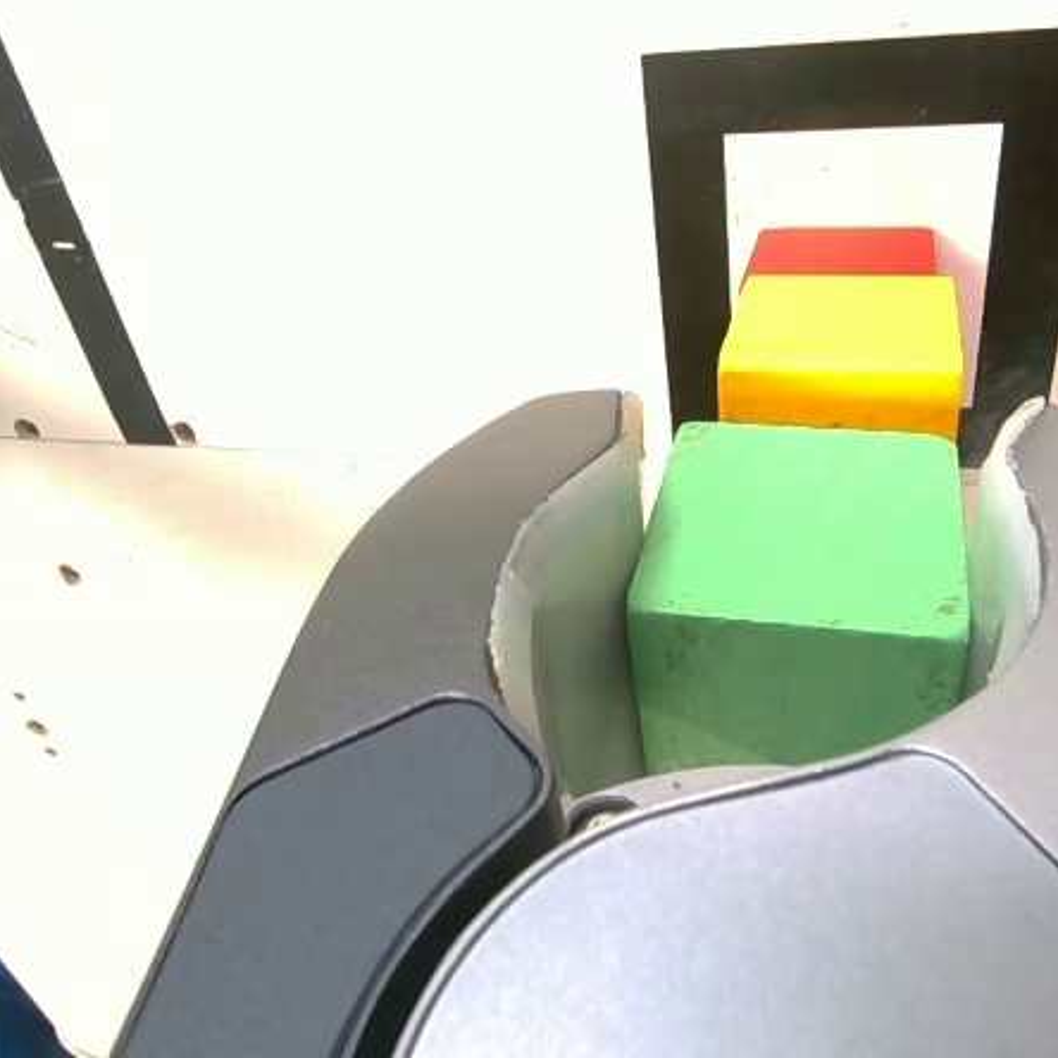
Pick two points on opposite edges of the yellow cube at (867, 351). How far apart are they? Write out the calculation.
Real span ≈ 3.9 cm
Endpoints: (728, 340), (961, 359)
Span in pixels = √((961 - 728)² + (359 - 340)²) = 234 px
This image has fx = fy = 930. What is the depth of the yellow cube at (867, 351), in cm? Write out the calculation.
Depth = focal length · real span / span in pixels = 930 · 3.9 / 234 = 15.5 cm
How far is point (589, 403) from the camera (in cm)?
11.0
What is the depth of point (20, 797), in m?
0.466
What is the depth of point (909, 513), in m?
0.115
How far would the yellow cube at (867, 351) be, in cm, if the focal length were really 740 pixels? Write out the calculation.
Depth = focal length · real span / span in pixels = 740 · 3.9 / 234 = 12.3 cm
